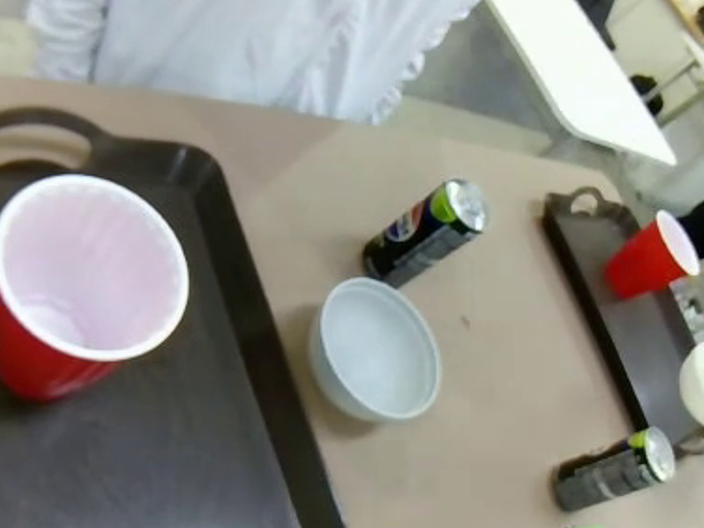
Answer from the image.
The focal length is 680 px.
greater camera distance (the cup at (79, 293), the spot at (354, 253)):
the spot at (354, 253)
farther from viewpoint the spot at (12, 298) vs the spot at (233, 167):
the spot at (233, 167)
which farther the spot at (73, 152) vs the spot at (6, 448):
the spot at (73, 152)
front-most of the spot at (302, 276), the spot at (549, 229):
the spot at (302, 276)
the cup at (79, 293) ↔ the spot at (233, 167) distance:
21.1 centimeters
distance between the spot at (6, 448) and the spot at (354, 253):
35.1 centimeters
